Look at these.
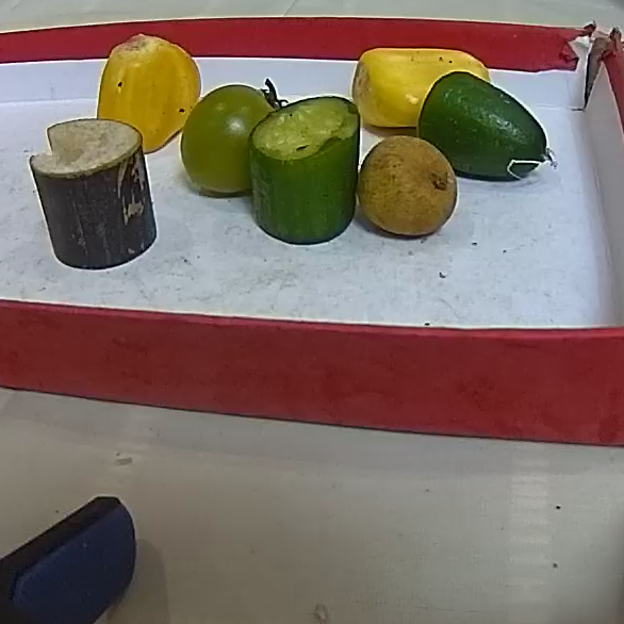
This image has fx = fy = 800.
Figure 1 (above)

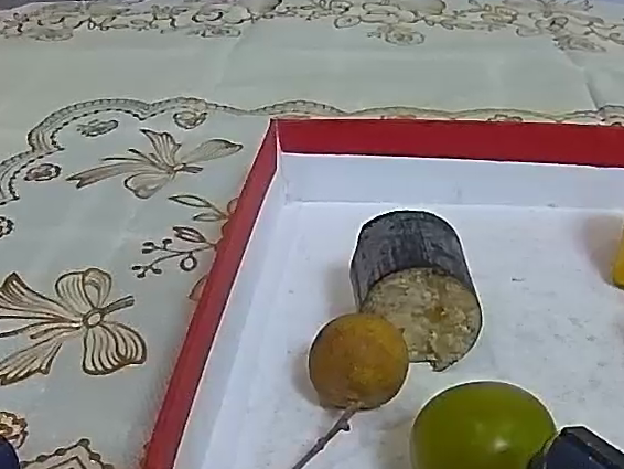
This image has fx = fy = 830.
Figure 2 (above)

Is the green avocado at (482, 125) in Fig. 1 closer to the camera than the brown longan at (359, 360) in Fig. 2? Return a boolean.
false
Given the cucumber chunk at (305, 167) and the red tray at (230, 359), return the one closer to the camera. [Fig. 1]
the red tray
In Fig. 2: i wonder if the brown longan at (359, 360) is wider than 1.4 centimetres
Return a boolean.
true
